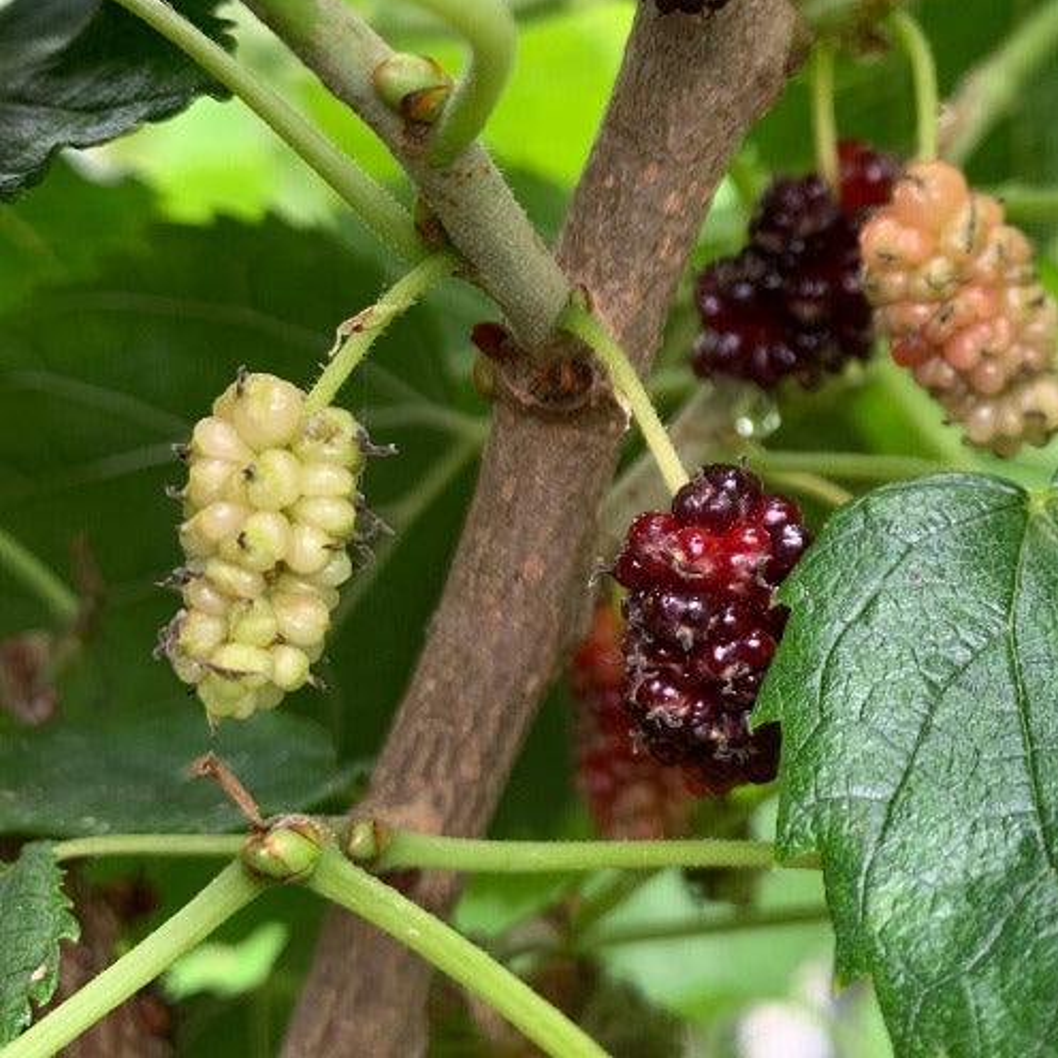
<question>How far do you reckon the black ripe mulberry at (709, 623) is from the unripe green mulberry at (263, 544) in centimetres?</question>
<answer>~3.2 centimetres</answer>
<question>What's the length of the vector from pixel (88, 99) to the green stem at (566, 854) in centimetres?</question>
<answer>~7.2 centimetres</answer>
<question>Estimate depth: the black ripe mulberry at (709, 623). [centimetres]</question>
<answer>~23.0 centimetres</answer>
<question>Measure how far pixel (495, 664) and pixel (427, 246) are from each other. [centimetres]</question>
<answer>~4.0 centimetres</answer>
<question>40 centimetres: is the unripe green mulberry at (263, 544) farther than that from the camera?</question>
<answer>No</answer>
